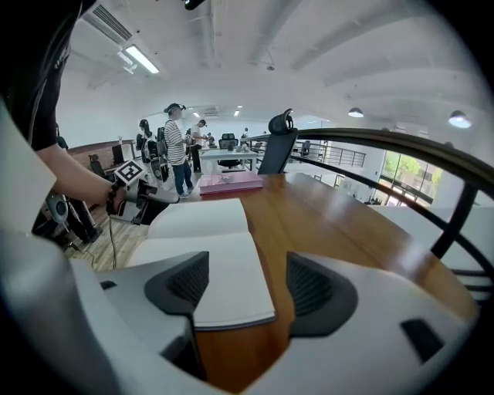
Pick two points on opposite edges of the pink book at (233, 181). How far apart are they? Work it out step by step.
Physical span ≈ 24.1 cm
Edges: (198, 185), (260, 178)
Apparent span = sqrt((260 - 198)^2 + (185 - 178)^2) = 62 px
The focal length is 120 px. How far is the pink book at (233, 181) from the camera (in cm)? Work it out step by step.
Distance = focal length * physical span / apparent span = 120 * 24.1 / 62 = 46.6 cm
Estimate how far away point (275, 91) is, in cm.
313.3
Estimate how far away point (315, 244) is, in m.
0.19
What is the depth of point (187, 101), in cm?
280.1
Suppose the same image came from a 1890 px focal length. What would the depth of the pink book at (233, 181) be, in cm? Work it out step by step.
Distance = focal length * physical span / apparent span = 1890 * 24.1 / 62 = 734.7 cm
